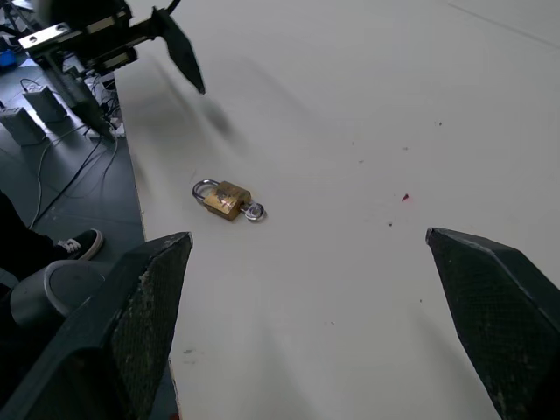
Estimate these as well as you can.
Along the viewing direction, how far away is the key located at (255, 211)? No need to be exact. Tell me briefly.
Answer:
Looks like 22 centimeters.
Please tell me whether point (325, 128) or point (145, 405) is farther from the camera. Answer in a sentence.
Answer:
Point (325, 128) is the more distant one.
I'm trying to figure out if point (332, 325) or point (163, 337) is closer to the camera. Which? Tell me briefly.
Answer:
Point (163, 337), it seems.
40 centimeters — is point (192, 131) closer than that to the camera?
Answer:
Yes
Length of the straight line joining point (325, 128) and point (145, 405)? No need to be exact. Answer in a sentence.
Answer:
It's about 23 centimeters.
What distance separates point (271, 103) from the camera? No need to be exact. Tell me briefly.
Answer:
Approximately 29 centimeters.
distance from point (163, 337) to the key located at (255, 211)? No need to be exact. Answer in a sentence.
Answer:
It's about 14 centimeters.
